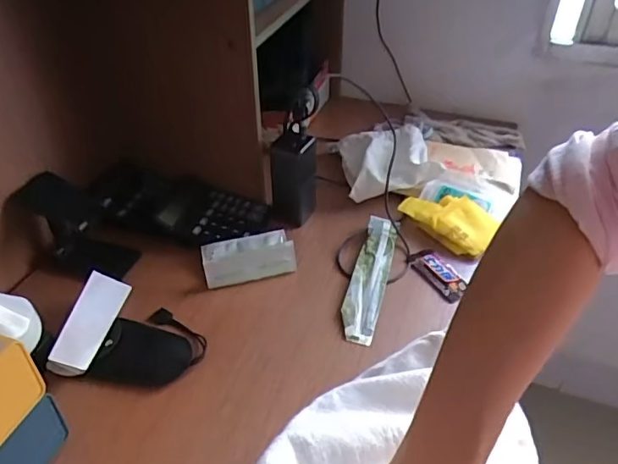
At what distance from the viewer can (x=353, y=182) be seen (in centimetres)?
79.9

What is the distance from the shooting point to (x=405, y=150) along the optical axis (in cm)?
84.2

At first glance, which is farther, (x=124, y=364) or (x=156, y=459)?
(x=124, y=364)

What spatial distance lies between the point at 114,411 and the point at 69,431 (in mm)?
44

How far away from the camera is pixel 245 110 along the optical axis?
2.445 feet

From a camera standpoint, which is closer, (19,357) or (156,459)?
(19,357)

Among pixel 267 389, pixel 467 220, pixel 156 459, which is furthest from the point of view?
pixel 467 220

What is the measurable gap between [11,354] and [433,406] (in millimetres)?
329

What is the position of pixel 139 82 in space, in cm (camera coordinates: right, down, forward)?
(-25.1, -22.1, 77.0)

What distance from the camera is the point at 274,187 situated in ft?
2.423

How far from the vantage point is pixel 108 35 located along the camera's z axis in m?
0.711

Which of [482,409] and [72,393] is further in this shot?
[72,393]

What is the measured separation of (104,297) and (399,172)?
439 mm

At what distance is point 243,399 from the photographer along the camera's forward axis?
53.4 centimetres

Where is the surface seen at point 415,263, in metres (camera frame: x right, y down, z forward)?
(0.141, 0.042, 0.691)

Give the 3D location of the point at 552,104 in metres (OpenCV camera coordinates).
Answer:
(0.409, -0.214, 0.874)

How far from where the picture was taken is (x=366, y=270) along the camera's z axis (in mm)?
672

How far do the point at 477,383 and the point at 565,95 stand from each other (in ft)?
2.388

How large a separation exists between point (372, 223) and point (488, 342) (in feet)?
1.419

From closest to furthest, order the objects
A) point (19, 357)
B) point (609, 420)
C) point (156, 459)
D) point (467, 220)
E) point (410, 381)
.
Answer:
point (410, 381), point (19, 357), point (156, 459), point (467, 220), point (609, 420)

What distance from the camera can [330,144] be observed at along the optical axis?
2.839ft

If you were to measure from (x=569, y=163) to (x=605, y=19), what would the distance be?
73.6cm

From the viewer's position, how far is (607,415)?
1.268 metres
